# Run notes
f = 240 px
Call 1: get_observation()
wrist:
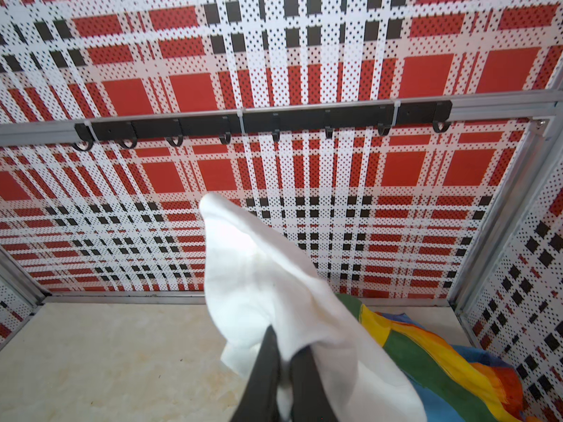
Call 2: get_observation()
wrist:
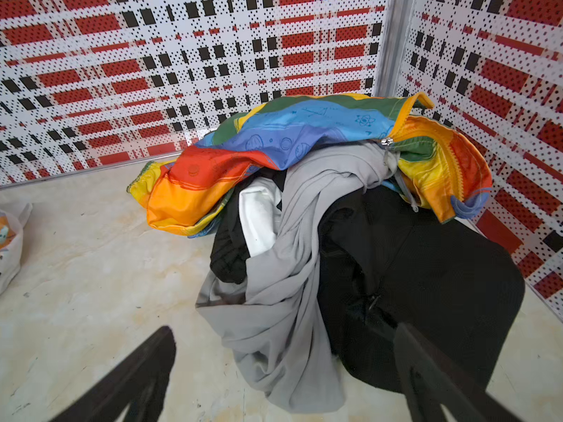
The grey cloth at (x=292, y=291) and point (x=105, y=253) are 33.5 cm apart.
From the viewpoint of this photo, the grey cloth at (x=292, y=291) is 21.9 cm away.
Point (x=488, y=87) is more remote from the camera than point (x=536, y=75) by 5.9 cm.
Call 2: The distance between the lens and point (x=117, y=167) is 55.4 cm.
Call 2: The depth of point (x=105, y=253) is 38.6 cm.
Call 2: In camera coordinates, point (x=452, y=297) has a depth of 21.8 cm.
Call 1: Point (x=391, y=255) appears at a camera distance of 56.9 cm.
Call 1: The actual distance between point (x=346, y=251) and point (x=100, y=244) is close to 63.6 cm.
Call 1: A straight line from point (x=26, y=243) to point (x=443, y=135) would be 99.0 cm long.
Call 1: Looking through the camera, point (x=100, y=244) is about 63.1 cm away.
